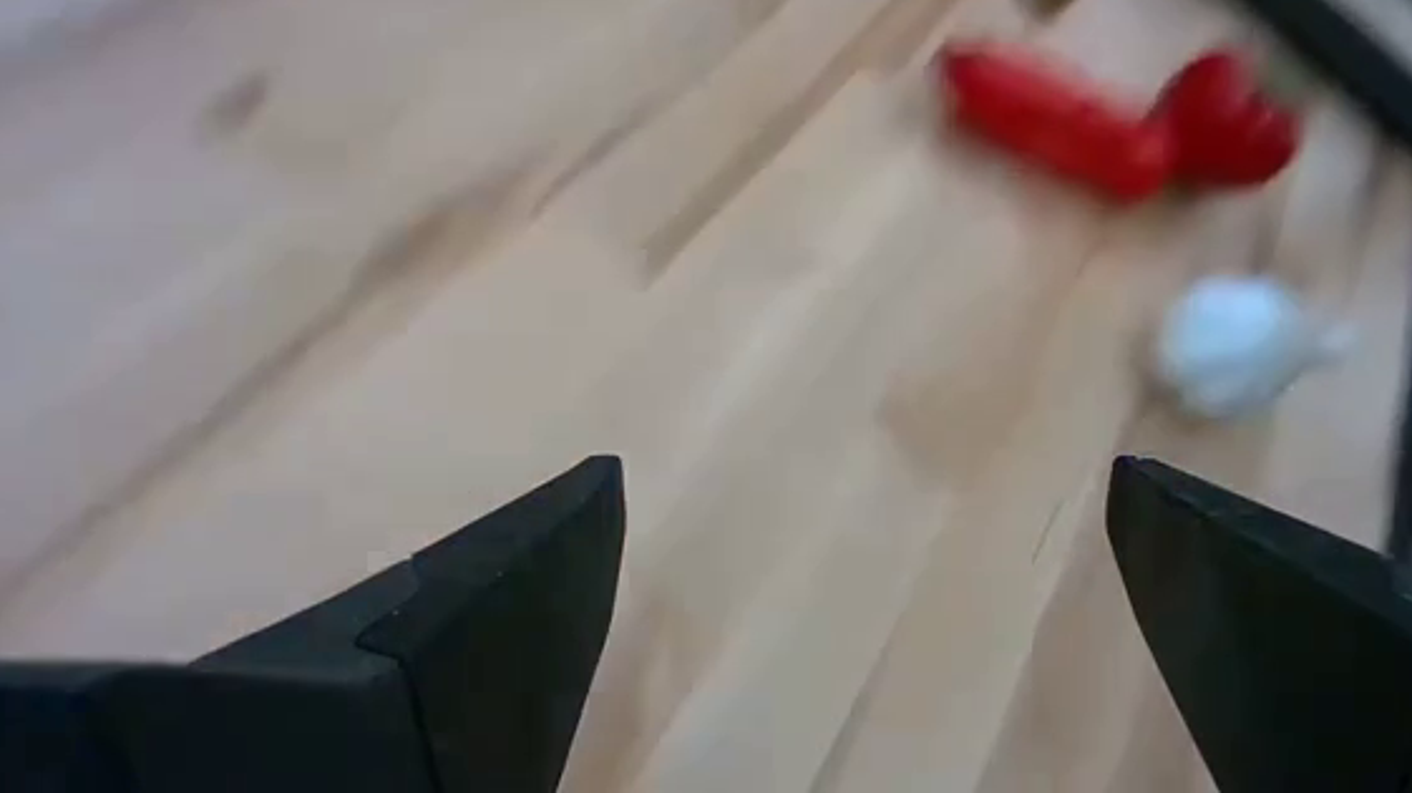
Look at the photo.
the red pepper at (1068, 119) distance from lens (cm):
35.8
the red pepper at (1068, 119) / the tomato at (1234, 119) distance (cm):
8.1
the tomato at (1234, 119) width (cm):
6.5
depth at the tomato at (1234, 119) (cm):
36.9
